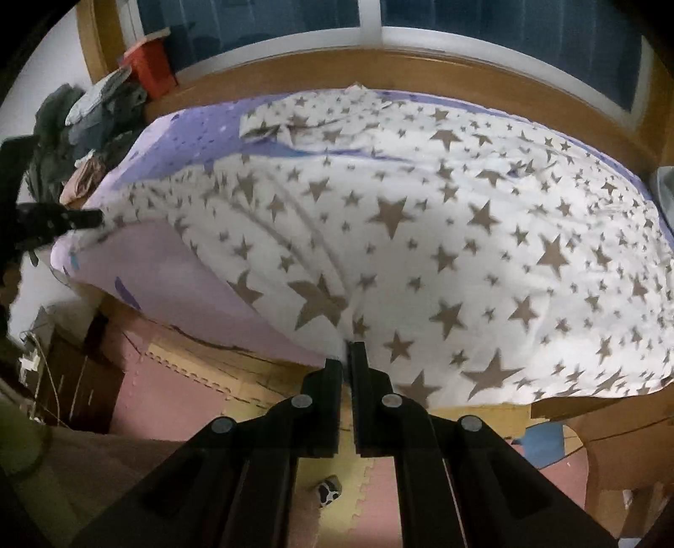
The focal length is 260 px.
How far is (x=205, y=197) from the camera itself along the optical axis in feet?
0.693

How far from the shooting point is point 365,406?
0.271ft

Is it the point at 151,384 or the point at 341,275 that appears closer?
the point at 341,275

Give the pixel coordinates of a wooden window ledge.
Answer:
(379, 72)

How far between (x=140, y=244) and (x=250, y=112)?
186 millimetres

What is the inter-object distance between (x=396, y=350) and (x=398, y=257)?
57 millimetres

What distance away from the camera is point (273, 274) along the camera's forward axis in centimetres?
15.9

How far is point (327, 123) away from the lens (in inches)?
11.09

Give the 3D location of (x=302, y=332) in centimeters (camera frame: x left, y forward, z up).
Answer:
(2.2, 14.2, -2.8)

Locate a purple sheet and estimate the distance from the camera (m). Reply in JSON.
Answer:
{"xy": [197, 135], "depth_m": 0.345}

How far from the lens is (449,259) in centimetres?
15.1

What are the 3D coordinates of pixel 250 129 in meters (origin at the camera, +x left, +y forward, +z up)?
(0.100, 0.237, 0.167)

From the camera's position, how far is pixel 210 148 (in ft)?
0.983

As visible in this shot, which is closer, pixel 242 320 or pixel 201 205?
pixel 242 320

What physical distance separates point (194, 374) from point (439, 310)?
1101 millimetres

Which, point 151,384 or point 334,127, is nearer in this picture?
point 334,127

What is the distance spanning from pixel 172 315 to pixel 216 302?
50mm

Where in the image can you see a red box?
(151,72)

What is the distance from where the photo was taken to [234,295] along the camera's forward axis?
15.9 cm

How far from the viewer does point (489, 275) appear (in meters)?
0.143
